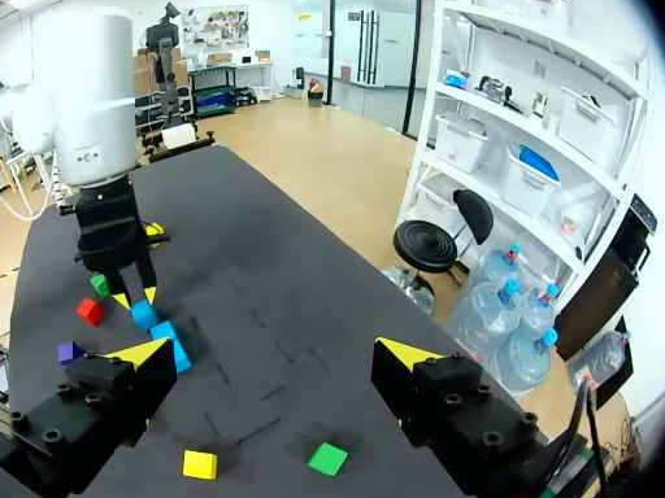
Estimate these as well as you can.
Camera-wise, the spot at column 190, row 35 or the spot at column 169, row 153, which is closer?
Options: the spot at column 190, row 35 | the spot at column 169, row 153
the spot at column 169, row 153
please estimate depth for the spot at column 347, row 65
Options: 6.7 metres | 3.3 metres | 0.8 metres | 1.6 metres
3.3 metres
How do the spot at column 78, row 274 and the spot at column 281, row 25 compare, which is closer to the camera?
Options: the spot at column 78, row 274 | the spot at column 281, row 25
the spot at column 78, row 274
